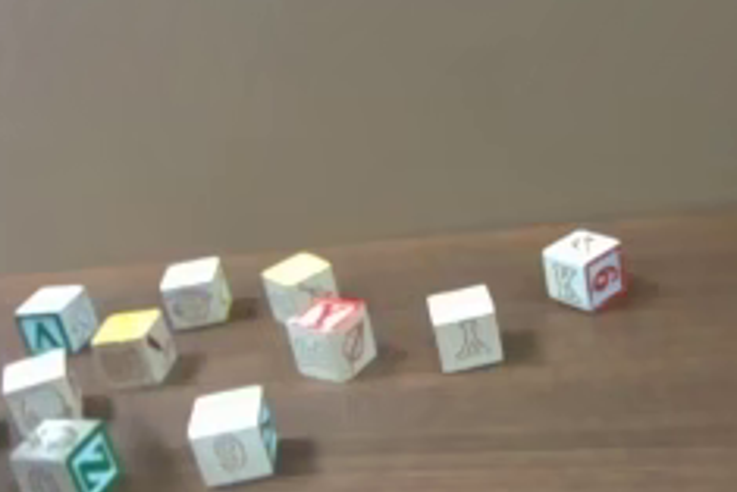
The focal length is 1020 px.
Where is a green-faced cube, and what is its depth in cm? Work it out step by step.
Location: (64, 459)
Endpoints: (14, 466), (120, 466)
Span in pixels = 120 - 14 = 106 px
Real span ≈ 4.3 cm
Depth = focal length · real span / span in pixels = 1020 · 4.3 / 106 = 41.4 cm
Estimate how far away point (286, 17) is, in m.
0.605
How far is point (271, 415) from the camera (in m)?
0.448
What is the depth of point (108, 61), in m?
0.632
